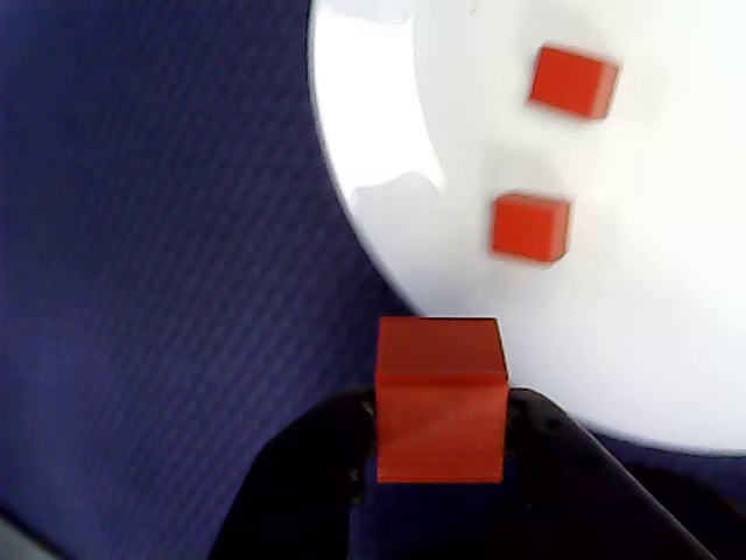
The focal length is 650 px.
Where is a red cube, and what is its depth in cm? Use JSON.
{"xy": [529, 224], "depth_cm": 21.7}
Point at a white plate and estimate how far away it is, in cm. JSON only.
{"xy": [627, 331], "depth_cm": 22.4}
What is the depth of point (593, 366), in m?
0.225
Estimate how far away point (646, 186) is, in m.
0.217
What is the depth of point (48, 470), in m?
0.360
